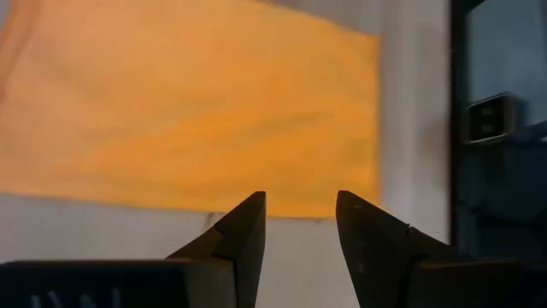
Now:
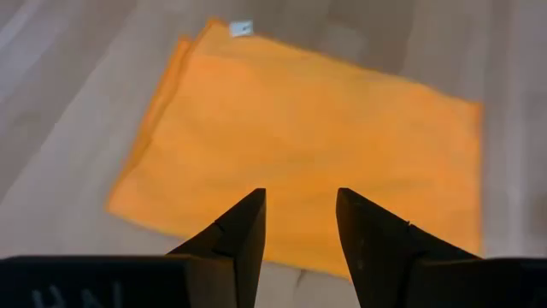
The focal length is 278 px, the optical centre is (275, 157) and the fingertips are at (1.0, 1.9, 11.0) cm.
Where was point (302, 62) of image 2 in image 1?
out of view
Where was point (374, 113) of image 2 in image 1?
[275, 50]
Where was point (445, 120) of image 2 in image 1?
[345, 54]
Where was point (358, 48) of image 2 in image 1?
out of view
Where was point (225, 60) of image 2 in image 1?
out of view
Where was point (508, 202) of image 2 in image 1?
[402, 134]
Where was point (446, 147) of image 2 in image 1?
[346, 81]
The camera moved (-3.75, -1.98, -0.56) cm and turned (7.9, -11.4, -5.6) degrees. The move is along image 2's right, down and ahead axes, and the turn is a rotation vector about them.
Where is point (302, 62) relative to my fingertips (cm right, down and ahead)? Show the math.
Same point in image 1: out of view, so can't triangulate
Depth by eye ≈ 28.0 cm
Right of the camera = (x - centre x) * depth / focal length = (302 - 275) * 28.0 / 278 = 2.7 cm
Down from the camera = (y - centre y) * depth / focal length = (62 - 157) * 28.0 / 278 = -9.6 cm
Offset = (right, down, depth) - fingertips = (2.7, -9.6, 28.0) - (1.0, 1.9, 11.0) = (1.7, -11.5, 17.0) cm
If I closed now, would that point be between the fingertips? no
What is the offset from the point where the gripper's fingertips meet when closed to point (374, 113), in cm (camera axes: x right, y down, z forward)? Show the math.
Same point in image 1: (275, 50)
Lens distortion: small
Corrected for the turn = (275, 50) rotated by (-7.9, 11.4, 5.6) degrees = (338, 93)
Disparity in x = 338 - 374 = -36 px
Pixels from centre = 338 - 275 = 63 px
Depth = (focal length * move right - pixels from centre * move ahead) / disparity = (278 * (-3.75) - 63 * (-0.56)) / (-36) = (-1042.5 - (-35.28)) / (-36) = -1007.22 / (-36) = 28.0 cm
Right of the camera = (x - centre x) * depth / focal length = (374 - 275) * 28.0 / 278 = 10.0 cm
Down from the camera = (y - centre y) * depth / focal length = (113 - 157) * 28.0 / 278 = -4.4 cm
Offset = (right, down, depth) - fingertips = (10.0, -4.4, 28.0) - (1.0, 1.9, 11.0) = (9.0, -6.3, 17.0) cm
If I closed now, would that point be between the fingertips? no
